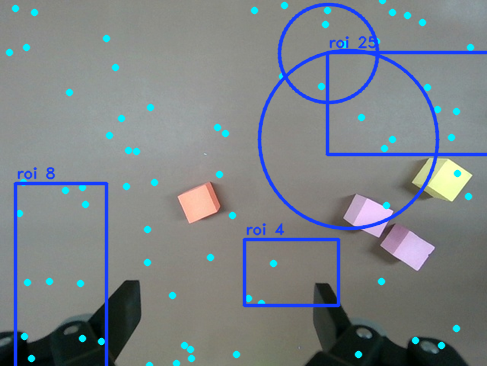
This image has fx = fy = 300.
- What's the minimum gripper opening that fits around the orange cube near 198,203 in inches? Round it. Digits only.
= 3
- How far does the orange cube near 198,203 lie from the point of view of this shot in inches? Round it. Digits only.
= 23
